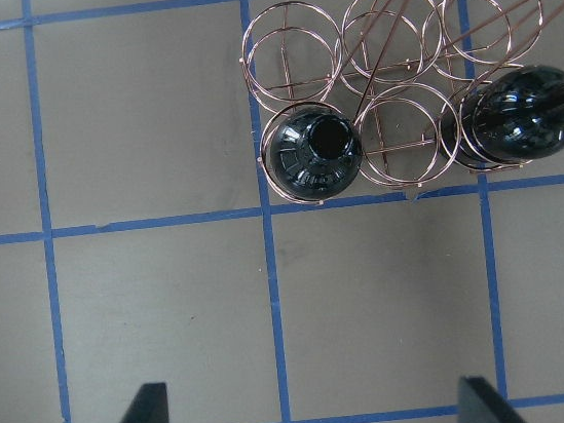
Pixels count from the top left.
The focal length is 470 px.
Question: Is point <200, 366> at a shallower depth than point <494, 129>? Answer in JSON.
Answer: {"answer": false}

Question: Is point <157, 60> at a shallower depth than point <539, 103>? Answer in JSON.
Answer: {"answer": false}

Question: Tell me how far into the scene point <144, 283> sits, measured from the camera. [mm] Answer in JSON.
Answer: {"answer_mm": 526}

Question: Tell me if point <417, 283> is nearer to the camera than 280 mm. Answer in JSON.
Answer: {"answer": false}

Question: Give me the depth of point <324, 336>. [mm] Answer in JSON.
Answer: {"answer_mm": 523}

